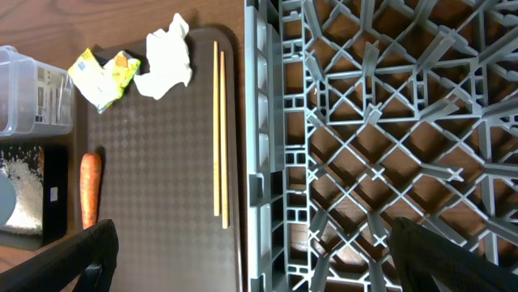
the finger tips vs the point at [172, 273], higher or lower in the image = higher
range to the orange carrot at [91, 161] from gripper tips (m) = 0.413
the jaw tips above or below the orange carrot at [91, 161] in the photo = below
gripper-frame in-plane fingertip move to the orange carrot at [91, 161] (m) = left: 0.264, then down: 0.125
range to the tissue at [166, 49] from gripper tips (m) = 0.346
